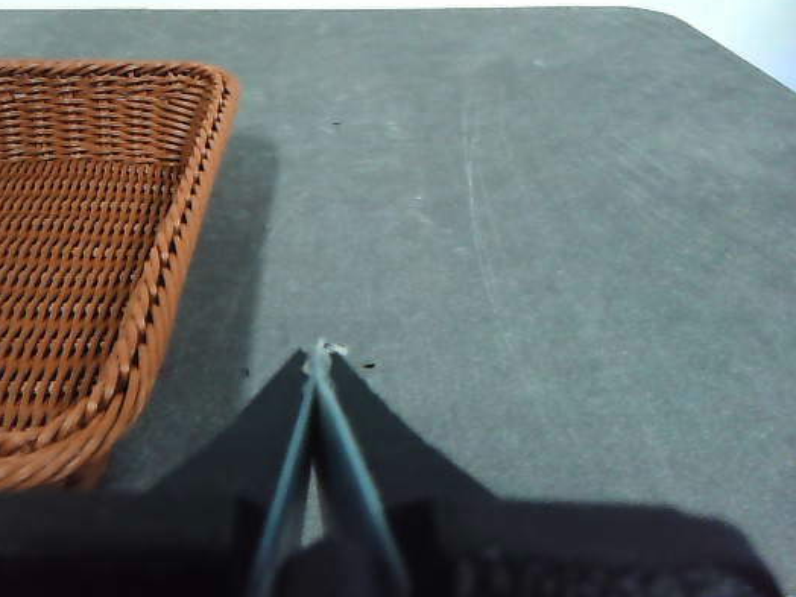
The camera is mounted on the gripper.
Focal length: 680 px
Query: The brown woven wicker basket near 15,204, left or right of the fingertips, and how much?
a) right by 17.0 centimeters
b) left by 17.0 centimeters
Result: b
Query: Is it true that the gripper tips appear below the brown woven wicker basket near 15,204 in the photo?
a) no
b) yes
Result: b
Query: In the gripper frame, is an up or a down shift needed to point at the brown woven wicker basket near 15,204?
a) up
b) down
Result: b
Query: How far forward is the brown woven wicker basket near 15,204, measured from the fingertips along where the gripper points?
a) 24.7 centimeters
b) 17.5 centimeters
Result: a
